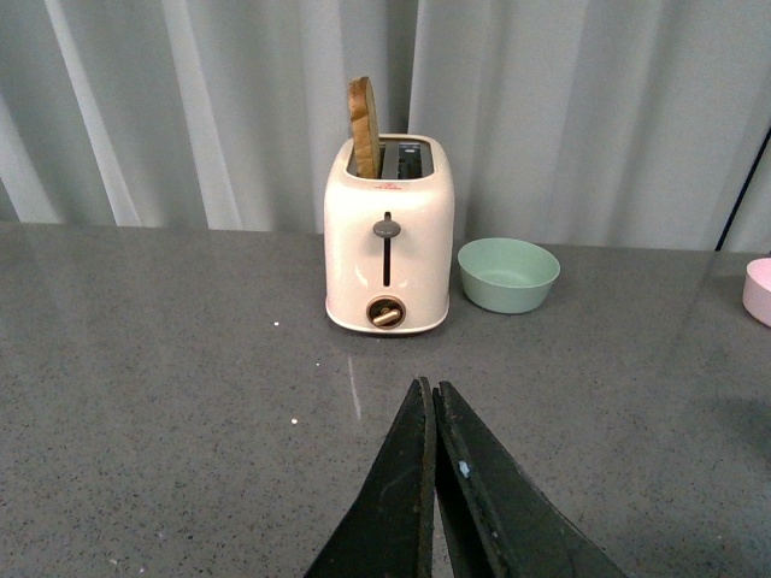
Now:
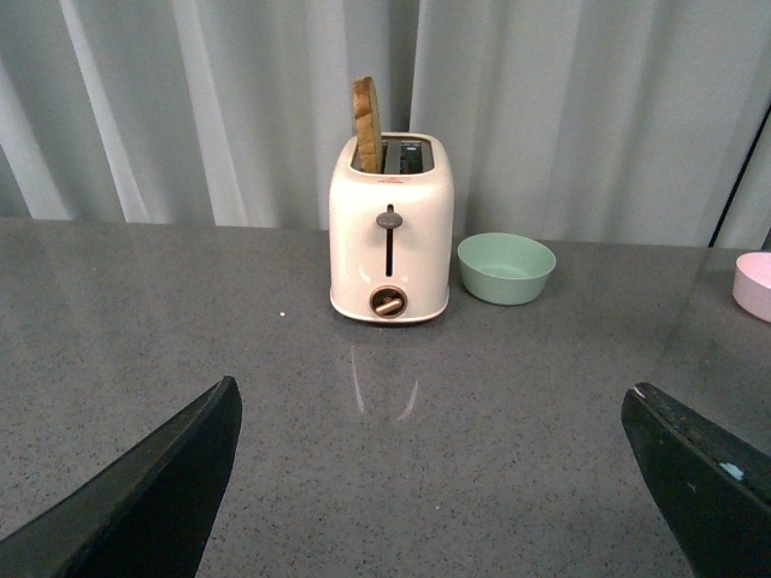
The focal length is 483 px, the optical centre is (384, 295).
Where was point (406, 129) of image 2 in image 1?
[405, 130]
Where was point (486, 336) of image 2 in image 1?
[487, 347]
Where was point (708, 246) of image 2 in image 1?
[716, 249]
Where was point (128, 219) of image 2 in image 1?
[118, 223]
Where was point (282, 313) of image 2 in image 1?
[276, 323]
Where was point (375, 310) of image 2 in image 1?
[372, 320]
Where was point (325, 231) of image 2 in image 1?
[321, 236]
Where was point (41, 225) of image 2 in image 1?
[29, 229]
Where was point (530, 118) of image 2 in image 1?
[533, 119]
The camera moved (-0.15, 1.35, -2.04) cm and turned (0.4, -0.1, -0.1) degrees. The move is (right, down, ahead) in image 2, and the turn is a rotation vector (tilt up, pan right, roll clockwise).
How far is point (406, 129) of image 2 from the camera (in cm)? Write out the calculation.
Same point in image 1: (405, 130)
Lens distortion: small
Without the rotation = (405, 130) rotated by (-0.4, 0.1, 0.1) degrees = (406, 134)
Shift in y = 134 - 129 = 5 px, too small to triangulate
Estimated depth ~ 67.0 cm
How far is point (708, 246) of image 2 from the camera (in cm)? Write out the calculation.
Same point in image 1: (716, 249)
Lens distortion: small
Without the rotation = (716, 249) rotated by (-0.4, 0.1, 0.1) degrees = (717, 253)
Shift in x = 717 - 708 = 9 px, too small to triangulate
Estimated depth ~ 74.7 cm
